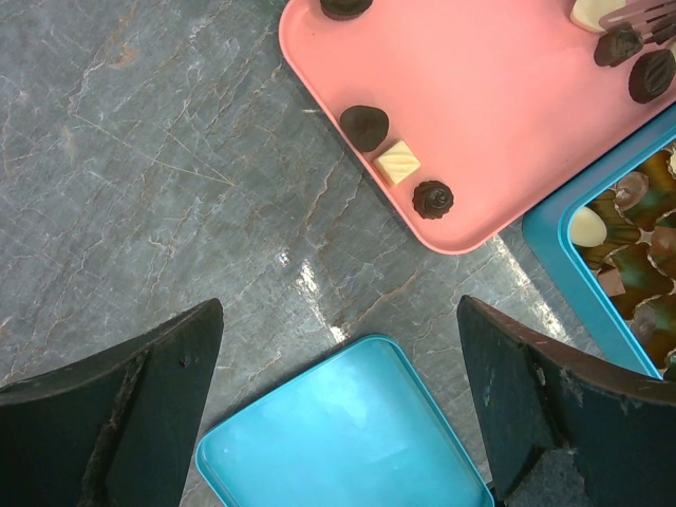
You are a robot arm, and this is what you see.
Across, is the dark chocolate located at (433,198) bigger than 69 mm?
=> no
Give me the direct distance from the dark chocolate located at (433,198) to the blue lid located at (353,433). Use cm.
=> 19.5 cm
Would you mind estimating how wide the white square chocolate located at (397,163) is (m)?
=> 0.026 m
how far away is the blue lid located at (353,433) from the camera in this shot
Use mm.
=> 330 mm
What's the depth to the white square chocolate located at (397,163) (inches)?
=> 11.5 in
